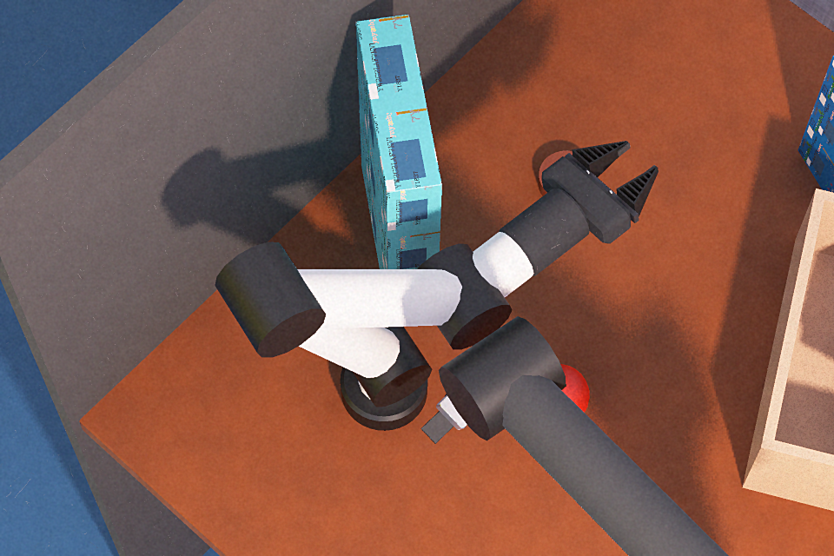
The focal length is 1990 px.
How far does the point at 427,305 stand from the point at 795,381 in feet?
1.584

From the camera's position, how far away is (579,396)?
2066 millimetres

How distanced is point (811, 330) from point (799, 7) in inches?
19.08

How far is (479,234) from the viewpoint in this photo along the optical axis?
2.204 m

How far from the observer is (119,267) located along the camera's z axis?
6.355 ft

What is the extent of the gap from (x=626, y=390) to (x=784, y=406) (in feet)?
0.548

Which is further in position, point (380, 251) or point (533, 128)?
point (533, 128)

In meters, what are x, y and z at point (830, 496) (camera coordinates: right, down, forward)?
(0.423, 0.223, 2.037)

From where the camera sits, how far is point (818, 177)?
7.301ft

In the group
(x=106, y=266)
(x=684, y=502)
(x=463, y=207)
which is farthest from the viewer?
(x=463, y=207)

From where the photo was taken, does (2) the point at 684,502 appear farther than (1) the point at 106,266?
Yes

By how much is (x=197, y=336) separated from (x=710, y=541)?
727 mm

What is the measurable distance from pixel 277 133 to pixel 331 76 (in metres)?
0.081

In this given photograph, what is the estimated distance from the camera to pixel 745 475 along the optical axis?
2075 mm

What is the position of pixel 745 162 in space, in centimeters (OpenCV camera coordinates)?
(37.0, -13.0, 224.5)

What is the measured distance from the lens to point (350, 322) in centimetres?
181.1

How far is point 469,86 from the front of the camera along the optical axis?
228.5 centimetres

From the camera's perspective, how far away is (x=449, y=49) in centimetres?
225.2

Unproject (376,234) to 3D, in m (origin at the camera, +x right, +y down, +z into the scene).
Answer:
(-0.043, -0.047, 2.145)

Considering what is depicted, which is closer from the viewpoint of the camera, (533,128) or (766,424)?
(766,424)

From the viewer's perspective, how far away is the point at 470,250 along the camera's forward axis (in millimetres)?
1928

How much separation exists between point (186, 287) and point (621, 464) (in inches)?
24.50

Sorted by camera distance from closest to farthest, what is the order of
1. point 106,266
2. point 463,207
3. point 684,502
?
1. point 106,266
2. point 684,502
3. point 463,207
